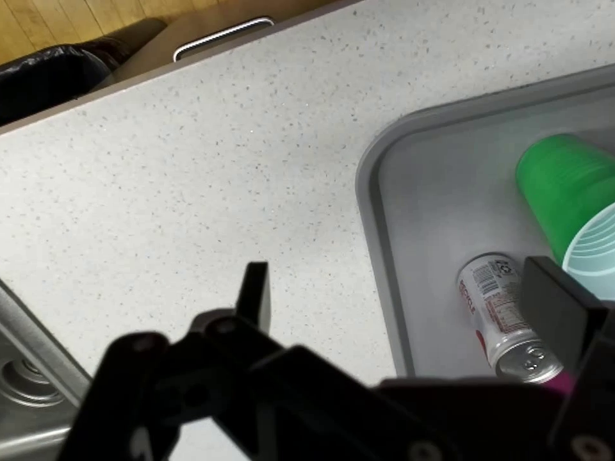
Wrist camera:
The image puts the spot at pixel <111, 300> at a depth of 46 centimetres.
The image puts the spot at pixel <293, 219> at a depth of 41 centimetres.
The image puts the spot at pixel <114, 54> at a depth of 74 centimetres.
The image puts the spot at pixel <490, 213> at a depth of 41 centimetres.
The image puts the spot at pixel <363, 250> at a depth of 43 centimetres.
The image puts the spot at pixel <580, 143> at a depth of 35 centimetres.
